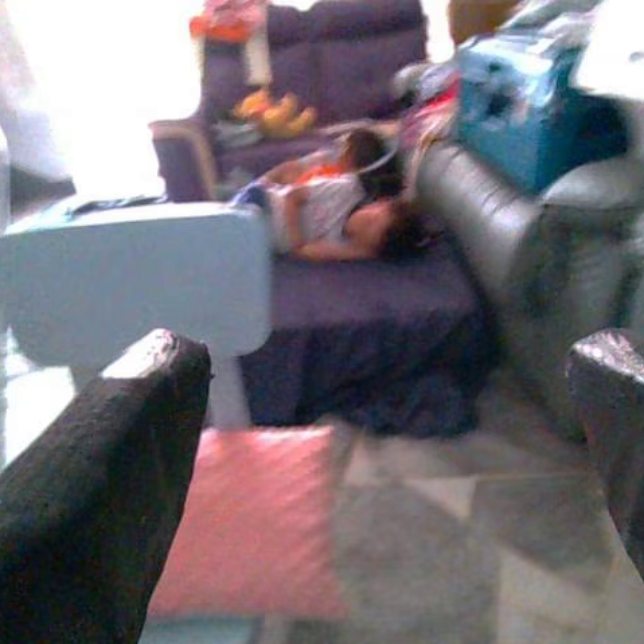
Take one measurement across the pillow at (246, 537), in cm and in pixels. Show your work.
Actual size ≈ 20.9 cm
Edge pixels: (246, 432), (246, 615)
Apparent size = 615 − 432 = 183 px
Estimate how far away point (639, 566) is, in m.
0.083
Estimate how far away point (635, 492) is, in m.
0.081
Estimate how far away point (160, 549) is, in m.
0.081
